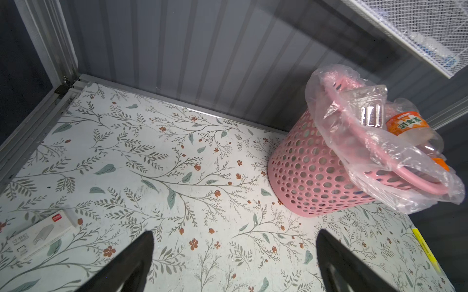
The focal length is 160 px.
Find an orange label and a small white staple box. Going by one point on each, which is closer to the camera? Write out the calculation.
Orange label: at (407, 121), depth ≈ 31.8 cm
Small white staple box: at (49, 229), depth ≈ 22.7 cm
Comparison: 22.7 < 31.8
Closer: small white staple box
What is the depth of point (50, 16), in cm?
32.7
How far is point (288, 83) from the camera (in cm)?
49.4
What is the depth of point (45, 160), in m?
0.279
